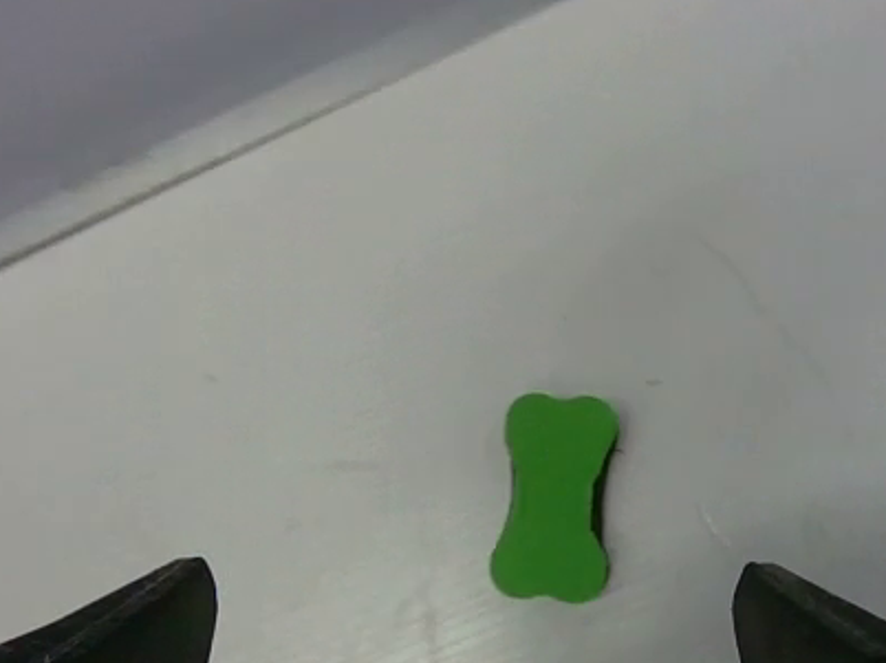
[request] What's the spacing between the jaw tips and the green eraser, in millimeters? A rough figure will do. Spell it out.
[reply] one hundred fifty-four millimetres
